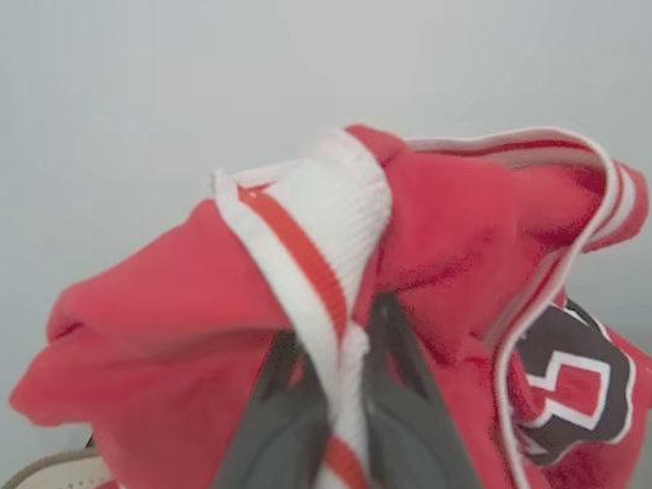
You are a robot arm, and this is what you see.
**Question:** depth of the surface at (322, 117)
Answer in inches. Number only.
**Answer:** 21.6

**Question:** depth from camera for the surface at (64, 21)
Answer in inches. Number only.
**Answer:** 20.1

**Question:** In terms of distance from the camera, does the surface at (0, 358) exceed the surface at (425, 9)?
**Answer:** yep

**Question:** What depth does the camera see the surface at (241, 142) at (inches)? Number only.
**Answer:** 23.0

